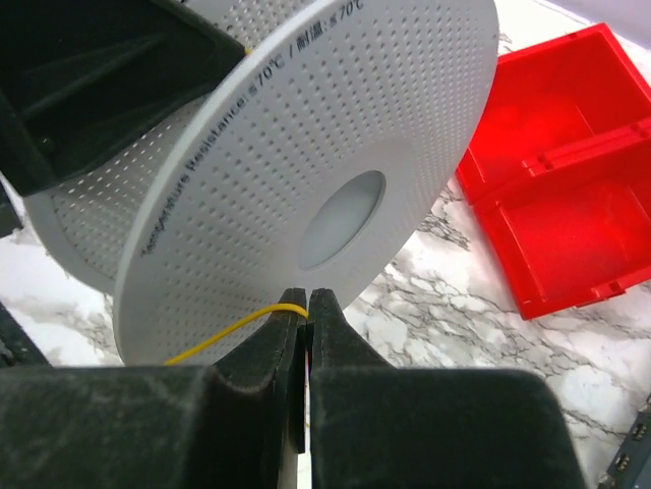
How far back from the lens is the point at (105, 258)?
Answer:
It's 171mm away.
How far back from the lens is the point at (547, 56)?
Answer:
It's 396mm away.
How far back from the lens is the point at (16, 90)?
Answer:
It's 100mm away.
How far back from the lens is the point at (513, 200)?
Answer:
It's 384mm away.
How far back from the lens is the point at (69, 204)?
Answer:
It's 149mm away.
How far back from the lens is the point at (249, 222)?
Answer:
It's 121mm away.
